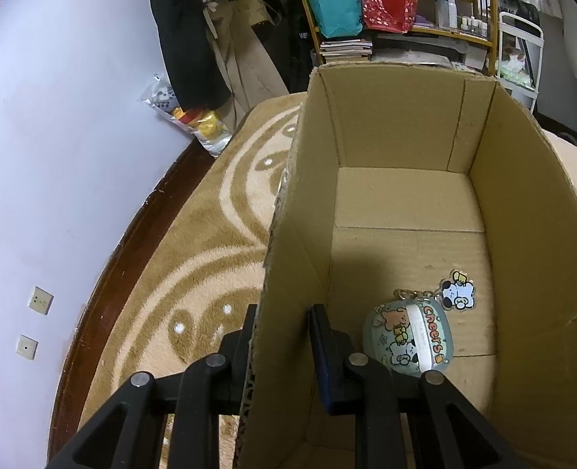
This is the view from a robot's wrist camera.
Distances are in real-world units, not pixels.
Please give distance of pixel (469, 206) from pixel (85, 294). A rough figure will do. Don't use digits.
forty-five inches
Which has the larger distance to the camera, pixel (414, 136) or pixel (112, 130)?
pixel (112, 130)
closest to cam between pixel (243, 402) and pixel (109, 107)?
pixel (243, 402)
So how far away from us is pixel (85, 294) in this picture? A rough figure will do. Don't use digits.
twenty-nine inches
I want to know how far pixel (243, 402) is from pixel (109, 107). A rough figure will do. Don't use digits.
forty inches
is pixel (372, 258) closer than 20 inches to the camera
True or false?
true
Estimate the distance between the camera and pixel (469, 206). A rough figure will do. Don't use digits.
seven inches
